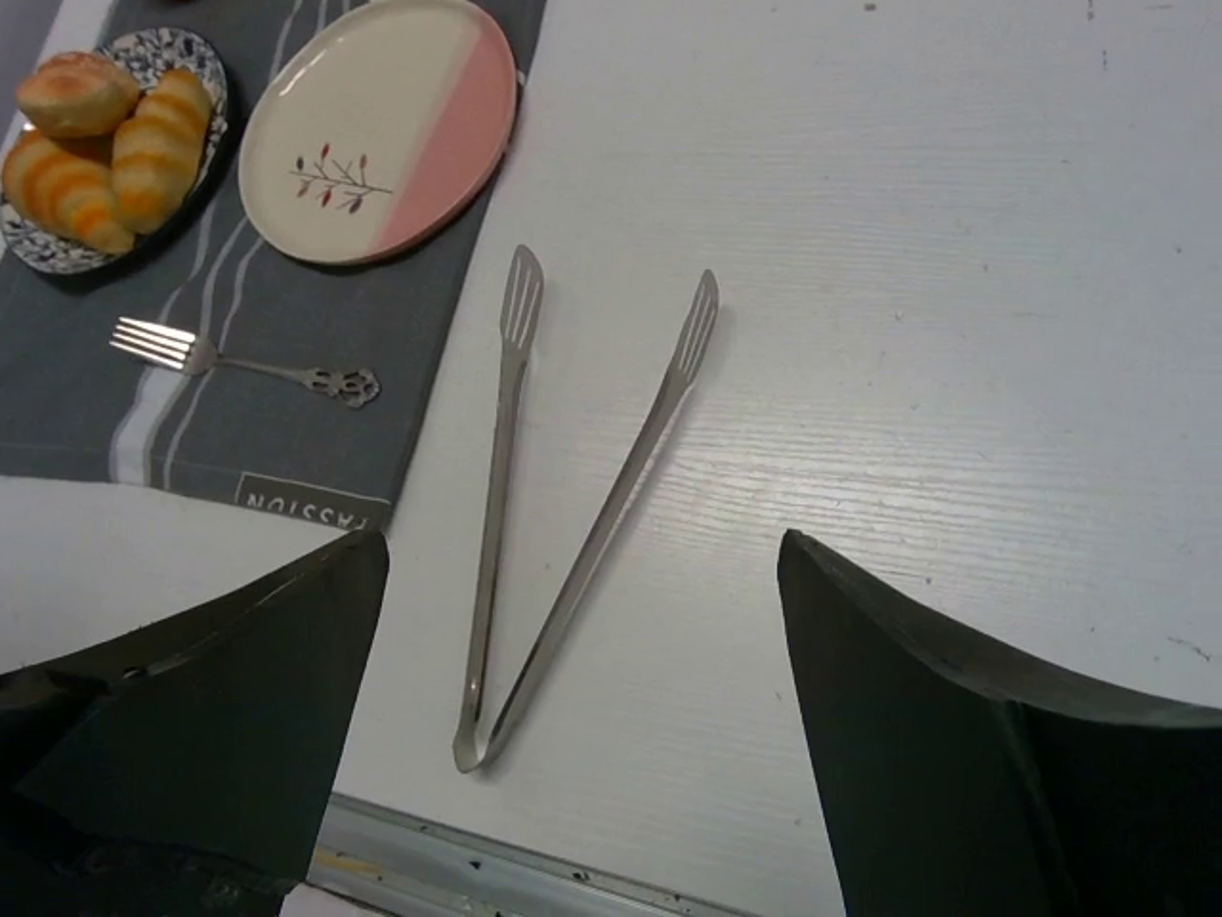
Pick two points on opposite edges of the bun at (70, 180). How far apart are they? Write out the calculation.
True span ≈ 6.7 cm
Endpoints: (63, 235), (76, 141)
Span in pixels = √((76 − 63)² + (235 − 141)²) = 95 px
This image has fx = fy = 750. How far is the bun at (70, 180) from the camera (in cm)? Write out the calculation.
Distance = focal length × true span ÷ span in pixels = 750 × 6.7 ÷ 95 = 52.9 cm
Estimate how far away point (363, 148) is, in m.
0.50
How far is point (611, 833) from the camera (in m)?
0.34
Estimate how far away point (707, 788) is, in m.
0.34
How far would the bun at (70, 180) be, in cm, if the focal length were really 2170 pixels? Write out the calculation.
Distance = focal length × true span ÷ span in pixels = 2170 × 6.7 ÷ 95 = 153.0 cm
